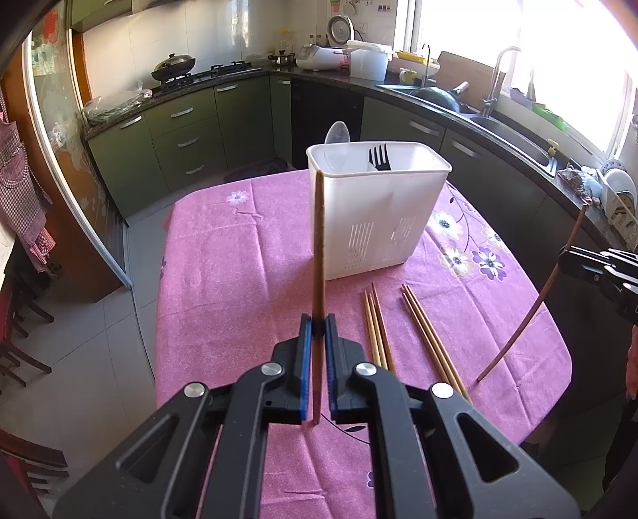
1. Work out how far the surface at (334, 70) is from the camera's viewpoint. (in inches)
45.4
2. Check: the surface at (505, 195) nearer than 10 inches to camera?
No.
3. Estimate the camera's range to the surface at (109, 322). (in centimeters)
95.3
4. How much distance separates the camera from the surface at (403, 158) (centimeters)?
25.6
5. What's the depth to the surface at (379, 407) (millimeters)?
60
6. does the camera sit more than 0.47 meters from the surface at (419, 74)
Yes.
